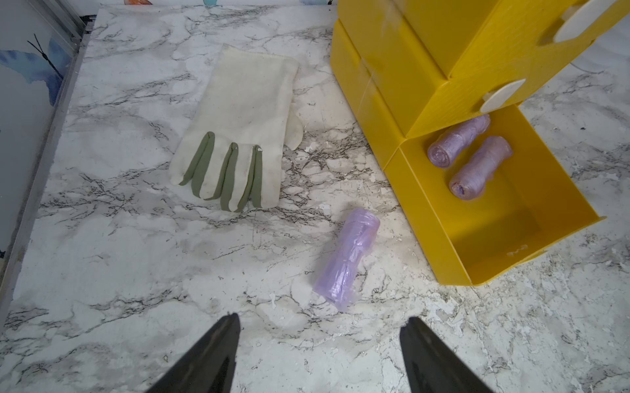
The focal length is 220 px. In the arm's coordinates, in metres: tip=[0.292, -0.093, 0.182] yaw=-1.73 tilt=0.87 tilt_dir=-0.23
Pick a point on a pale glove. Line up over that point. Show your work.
Pale glove: pixel (238, 119)
Where the gripper would land: (304, 308)
Offset right in the image ≈ -0.103 m
Offset up in the image ≈ 0.237 m
Image right, in the arm's axes = (cos(yaw), sin(yaw)) = (cos(-1.73), sin(-1.73)) = (-0.159, -0.987)
Image up, in the arm's axes = (-sin(yaw), cos(yaw)) = (0.987, -0.159)
Move = offset right × image right + offset up × image up = -0.103 × (-0.159, -0.987) + 0.237 × (0.987, -0.159) = (0.250, 0.064) m
Goal = tip + move = (0.292, -0.093) + (0.250, 0.064) = (0.542, -0.029) m
Distance to move = √(0.250² + 0.064²) = 0.258 m
Already lined up (within 0.02 m)? 0.258 ≥ 0.02, so no
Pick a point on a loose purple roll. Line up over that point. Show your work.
Loose purple roll: pixel (347, 258)
Where the gripper would land: (304, 308)
Offset right in the image ≈ 0.045 m
Offset up in the image ≈ 0.048 m
Image right, in the arm's axes = (cos(yaw), sin(yaw)) = (cos(-1.73), sin(-1.73)) = (-0.159, -0.987)
Image up, in the arm's axes = (-sin(yaw), cos(yaw)) = (0.987, -0.159)
Move = offset right × image right + offset up × image up = 0.045 × (-0.159, -0.987) + 0.048 × (0.987, -0.159) = (0.040, -0.052) m
Goal = tip + move = (0.292, -0.093) + (0.040, -0.052) = (0.332, -0.145) m
Distance to move = √(0.040² + (-0.052)²) = 0.066 m
Already lined up (within 0.02 m)? 0.066 ≥ 0.02, so no
